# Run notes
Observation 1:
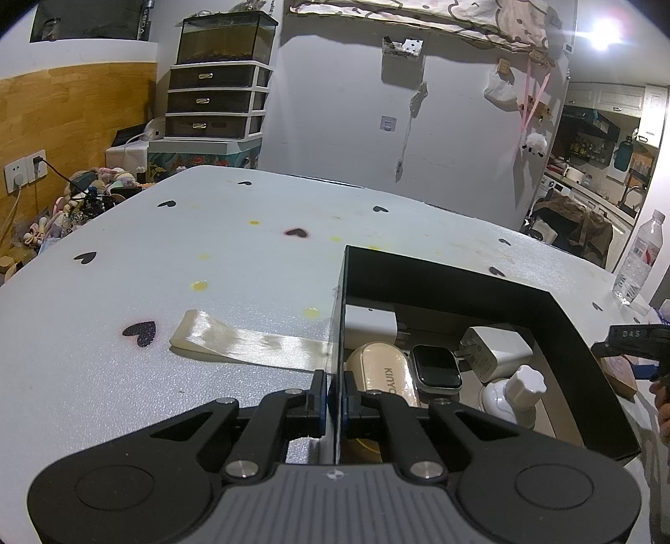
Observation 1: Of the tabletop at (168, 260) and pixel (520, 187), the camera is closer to the tabletop at (168, 260).
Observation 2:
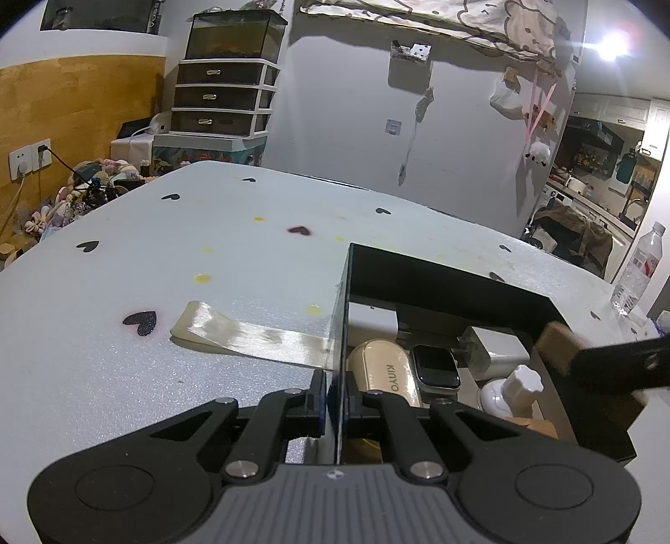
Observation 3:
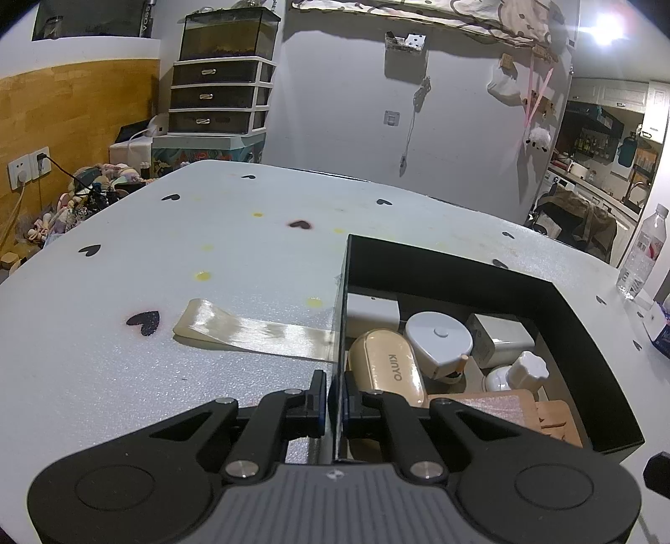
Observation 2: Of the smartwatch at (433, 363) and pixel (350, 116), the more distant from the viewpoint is pixel (350, 116).
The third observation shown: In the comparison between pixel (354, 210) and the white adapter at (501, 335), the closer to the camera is the white adapter at (501, 335).
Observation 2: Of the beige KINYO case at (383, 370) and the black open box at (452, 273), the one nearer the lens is the beige KINYO case.
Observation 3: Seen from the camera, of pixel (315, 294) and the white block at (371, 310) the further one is pixel (315, 294).
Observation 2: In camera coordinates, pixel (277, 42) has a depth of 0.827 m.
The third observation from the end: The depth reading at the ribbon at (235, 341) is 0.226 m.
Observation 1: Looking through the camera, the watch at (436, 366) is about 0.226 m away.
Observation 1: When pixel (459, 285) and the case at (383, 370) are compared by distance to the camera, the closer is the case at (383, 370).
